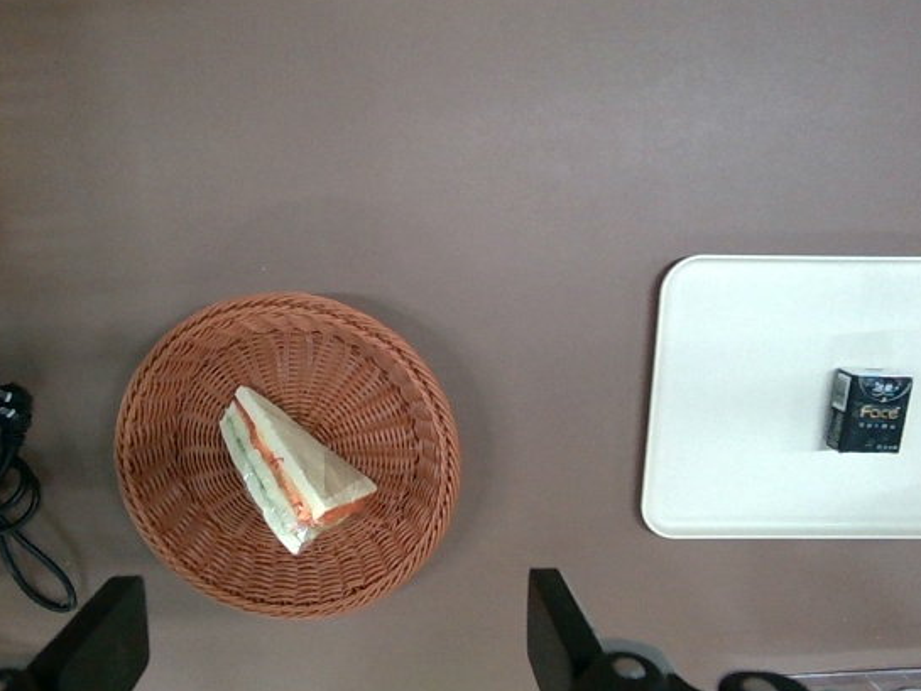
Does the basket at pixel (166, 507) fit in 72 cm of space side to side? yes
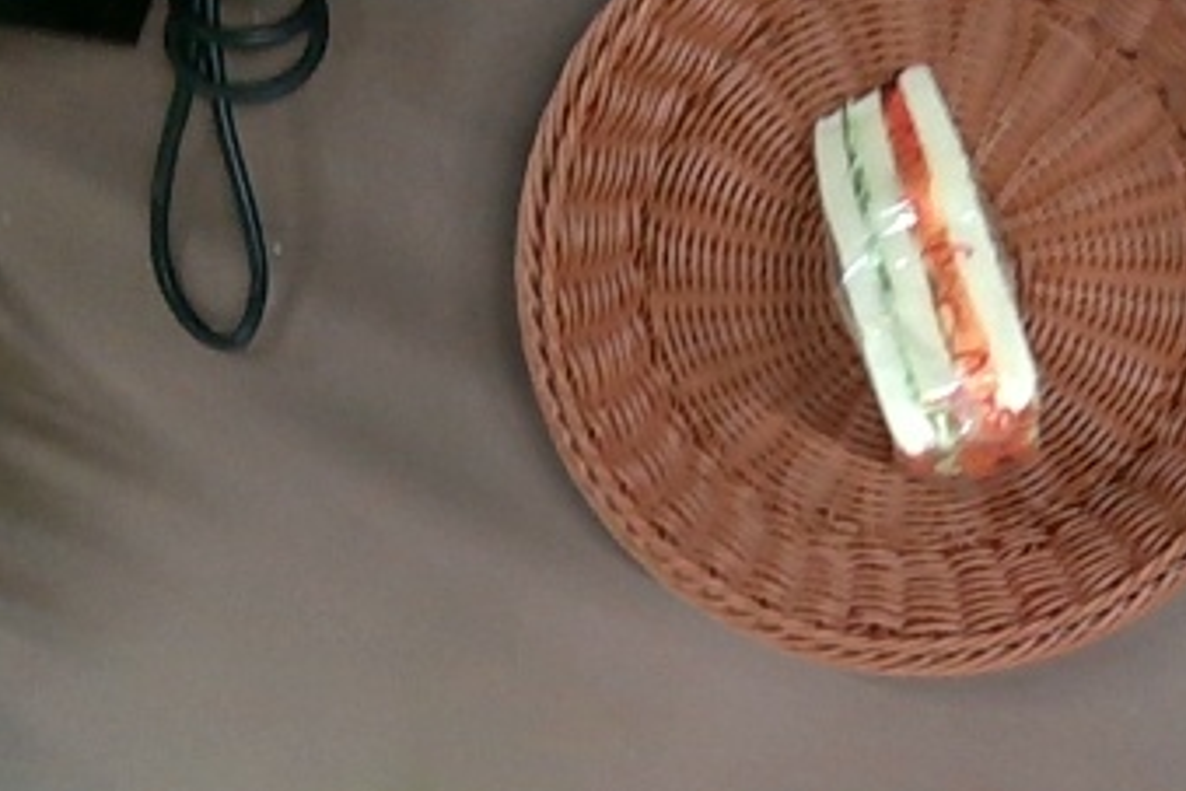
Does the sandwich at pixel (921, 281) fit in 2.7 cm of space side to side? no
